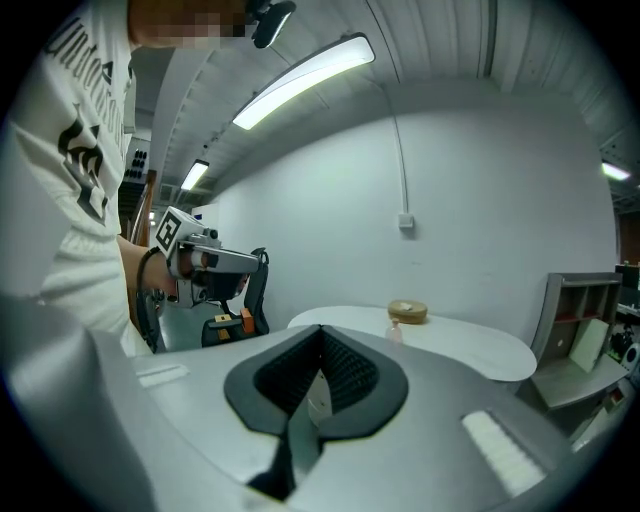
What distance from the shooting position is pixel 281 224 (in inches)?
61.10

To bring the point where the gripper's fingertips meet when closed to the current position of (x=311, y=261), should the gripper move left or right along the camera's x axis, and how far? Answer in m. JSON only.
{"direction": "left", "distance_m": 0.071}

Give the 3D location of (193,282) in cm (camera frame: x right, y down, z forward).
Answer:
(-21.9, 5.5, 21.4)

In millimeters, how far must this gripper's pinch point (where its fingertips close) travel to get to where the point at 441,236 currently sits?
1020

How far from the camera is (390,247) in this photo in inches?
37.85

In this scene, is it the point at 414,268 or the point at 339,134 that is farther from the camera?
the point at 339,134

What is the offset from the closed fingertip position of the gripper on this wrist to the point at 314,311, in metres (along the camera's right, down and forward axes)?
(-0.032, 0.356, 0.866)

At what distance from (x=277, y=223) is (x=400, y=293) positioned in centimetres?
133.6

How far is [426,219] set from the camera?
0.83m

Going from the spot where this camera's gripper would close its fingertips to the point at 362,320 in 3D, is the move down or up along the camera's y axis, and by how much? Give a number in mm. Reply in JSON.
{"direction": "down", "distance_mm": 359}

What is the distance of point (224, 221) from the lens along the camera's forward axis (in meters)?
2.43

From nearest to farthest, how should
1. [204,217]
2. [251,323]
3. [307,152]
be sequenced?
[251,323] < [307,152] < [204,217]

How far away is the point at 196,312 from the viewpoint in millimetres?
2380

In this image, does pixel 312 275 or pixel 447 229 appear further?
pixel 312 275

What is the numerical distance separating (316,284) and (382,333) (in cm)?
72.4

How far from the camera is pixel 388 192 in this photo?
963mm

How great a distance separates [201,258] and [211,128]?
2.31 m

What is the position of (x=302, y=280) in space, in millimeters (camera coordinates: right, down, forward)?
(-166, 279, 1388)

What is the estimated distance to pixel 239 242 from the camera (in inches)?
81.43

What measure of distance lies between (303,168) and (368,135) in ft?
2.24

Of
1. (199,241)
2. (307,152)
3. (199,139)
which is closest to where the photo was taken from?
(199,241)

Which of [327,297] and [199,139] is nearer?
[327,297]

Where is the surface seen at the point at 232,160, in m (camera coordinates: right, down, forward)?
(-1.563, -1.607, 2.238)

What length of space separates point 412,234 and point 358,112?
118.0 centimetres

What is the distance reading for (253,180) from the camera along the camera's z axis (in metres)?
1.92

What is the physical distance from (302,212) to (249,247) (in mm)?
987

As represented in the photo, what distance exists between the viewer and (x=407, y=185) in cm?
88.5
